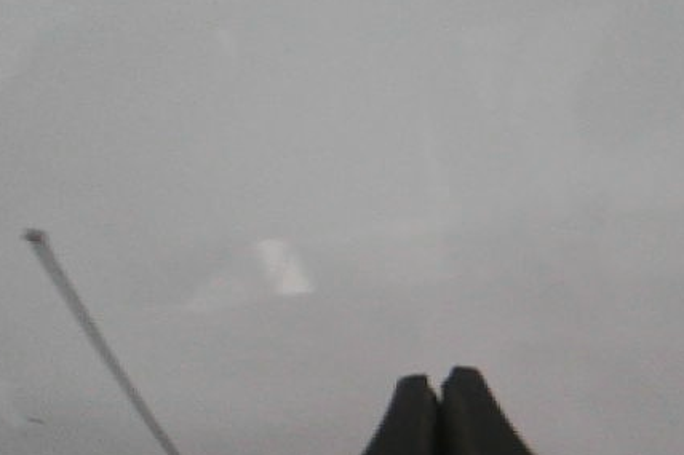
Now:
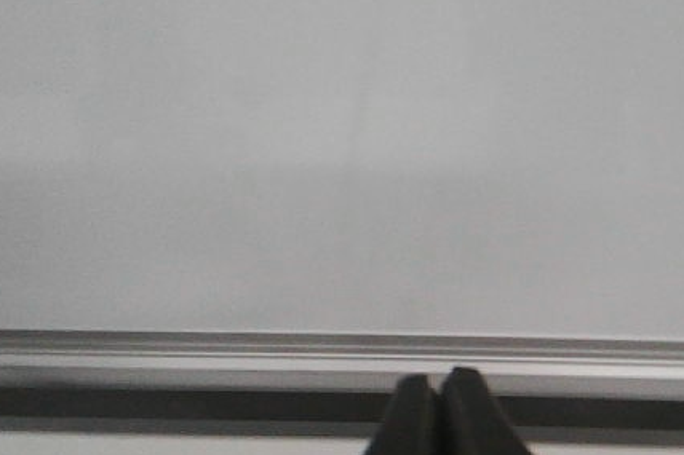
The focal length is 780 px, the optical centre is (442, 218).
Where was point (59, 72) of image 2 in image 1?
[465, 287]
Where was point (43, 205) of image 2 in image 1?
hidden
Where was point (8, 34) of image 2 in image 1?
[421, 256]
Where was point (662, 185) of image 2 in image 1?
out of view
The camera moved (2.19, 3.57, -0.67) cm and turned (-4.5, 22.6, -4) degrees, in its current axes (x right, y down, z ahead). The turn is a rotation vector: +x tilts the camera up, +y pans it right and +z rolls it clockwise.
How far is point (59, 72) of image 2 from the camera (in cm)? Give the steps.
Match in image 1: (465, 287)
Lens distortion: small
Without the rotation = (465, 287) rotated by (4.5, -22.6, 4) degrees = (141, 218)
Parallax in y = 218 - 72 = 146 px
Pixels from centre = 218 - 218 = 0 px
Depth = (focal length * move down - pixels from centre * move ahead) / parallax = (780 * 3.57 - 0 * (-0.67)) / 146 = (2784.6 - 0) / 146 = 2784.6 / 146 = 19.1 cm
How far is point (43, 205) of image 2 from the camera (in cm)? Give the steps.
Match in image 1: hidden, so can't triangulate
Estimated depth ≈ 21.2 cm
